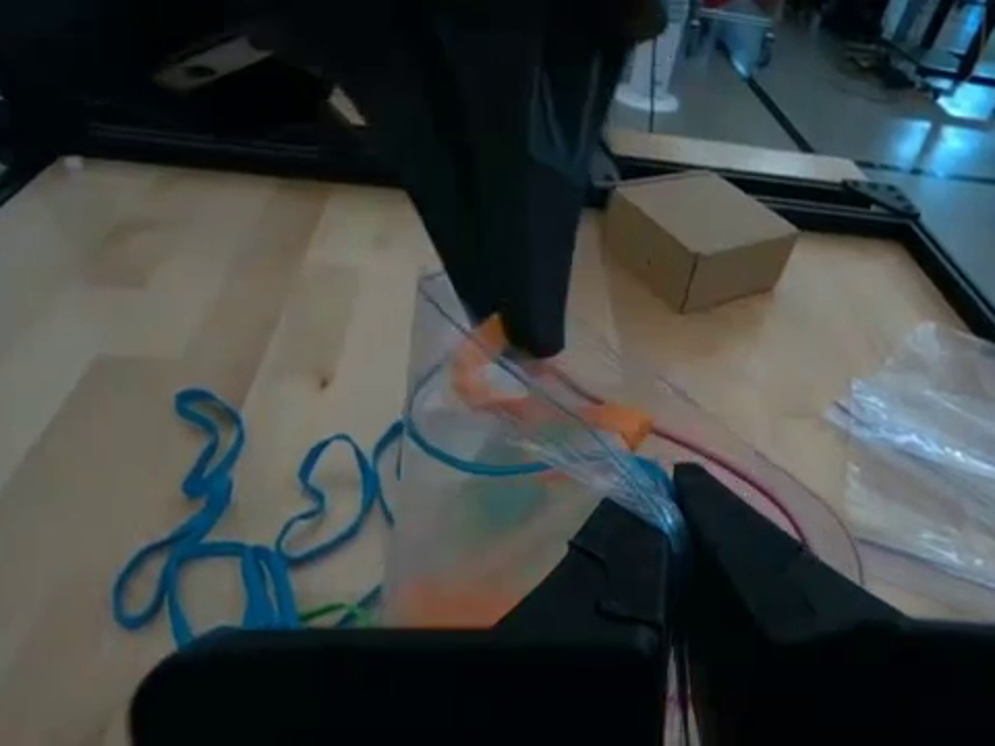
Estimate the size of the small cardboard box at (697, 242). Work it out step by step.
Real span ≈ 14.1 cm
Opposite edges: (616, 188), (768, 289)
Span in pixels = sqrt((768 - 616)^2 + (289 - 188)^2) = 182 px
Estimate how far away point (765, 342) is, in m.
0.484
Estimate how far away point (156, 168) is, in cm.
52.7
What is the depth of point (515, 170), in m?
0.119
